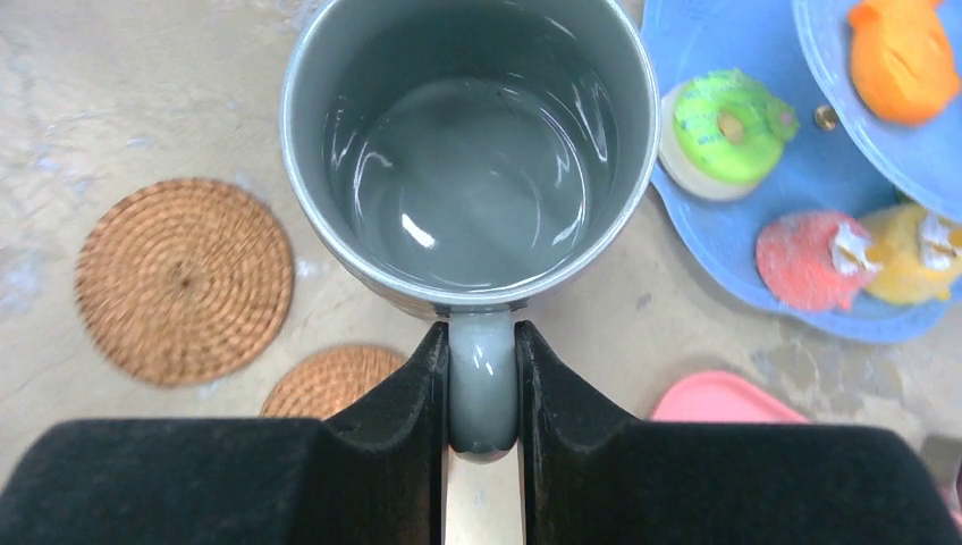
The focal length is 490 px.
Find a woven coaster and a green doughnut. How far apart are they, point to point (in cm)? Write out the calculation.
Woven coaster: at (185, 266), depth: about 25.3 cm
Green doughnut: at (740, 161), depth: about 24.6 cm
Difference in the image plane: about 28.8 cm
Depth difference = 25.3 - 24.6 = 0.7 cm
Straight-line distance = sqrt(difference in the image plane^2 + depth difference^2) = sqrt(28.8^2 + 0.7^2) = 28.8 cm
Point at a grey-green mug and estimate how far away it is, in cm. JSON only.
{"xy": [469, 107], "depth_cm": 16.4}
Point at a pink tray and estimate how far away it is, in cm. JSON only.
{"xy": [712, 396], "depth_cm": 26.7}
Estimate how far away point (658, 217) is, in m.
0.280
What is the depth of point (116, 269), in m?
0.250
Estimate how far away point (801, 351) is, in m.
0.277
